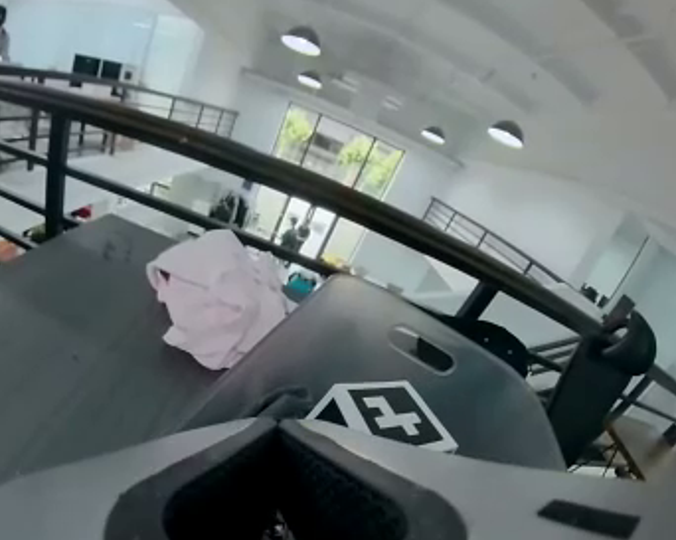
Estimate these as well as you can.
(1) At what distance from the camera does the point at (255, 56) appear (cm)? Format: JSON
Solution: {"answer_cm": 535}
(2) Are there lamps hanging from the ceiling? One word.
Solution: Yes
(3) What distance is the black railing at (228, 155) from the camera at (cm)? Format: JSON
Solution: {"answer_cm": 70}
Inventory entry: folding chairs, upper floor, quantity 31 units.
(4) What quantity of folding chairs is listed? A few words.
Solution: 31 units
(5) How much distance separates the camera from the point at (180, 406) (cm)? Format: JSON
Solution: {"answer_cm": 33}
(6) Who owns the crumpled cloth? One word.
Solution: Unknown
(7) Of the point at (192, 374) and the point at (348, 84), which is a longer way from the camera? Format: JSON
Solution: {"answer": "point at (348, 84)"}
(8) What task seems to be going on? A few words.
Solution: Possibly handling a crumpled cloth
